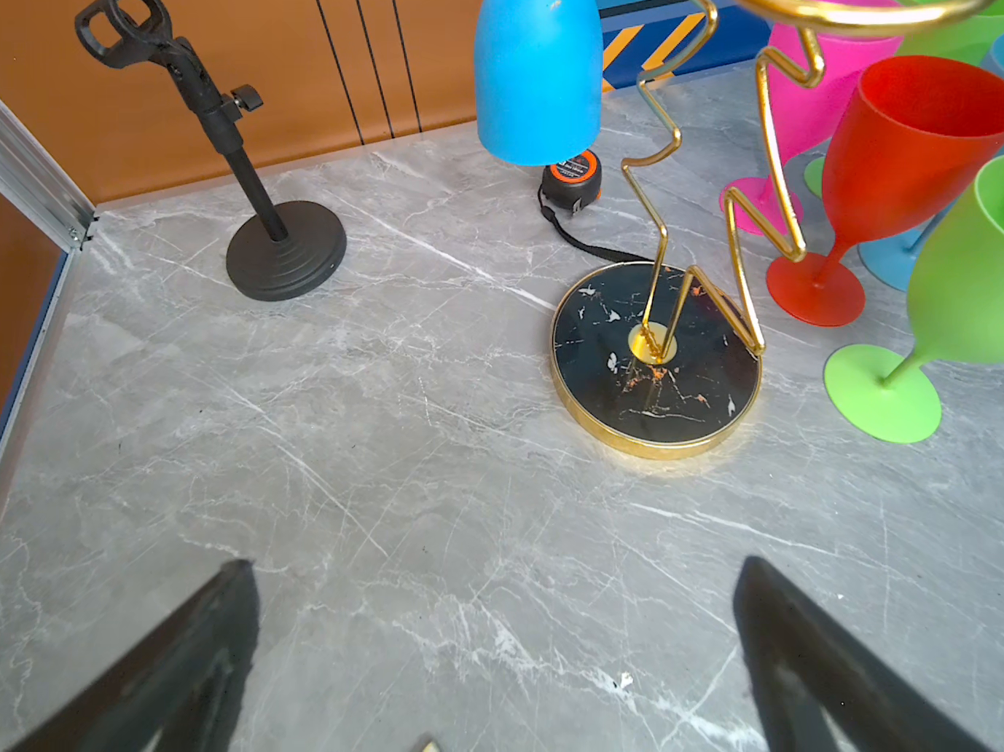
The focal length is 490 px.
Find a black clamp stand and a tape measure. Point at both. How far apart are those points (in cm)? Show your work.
Black clamp stand: at (289, 244), depth ≈ 45.5 cm
Tape measure: at (570, 185), depth ≈ 46.0 cm
Difference across the image ≈ 26.6 cm
Depth difference = 46.0 - 45.5 = 0.5 cm
Distance = √(difference across the image² + depth difference²) = √(26.6² + 0.5²) = 26.6 cm
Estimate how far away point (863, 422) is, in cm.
34.6
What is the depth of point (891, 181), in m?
0.29
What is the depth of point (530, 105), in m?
0.28
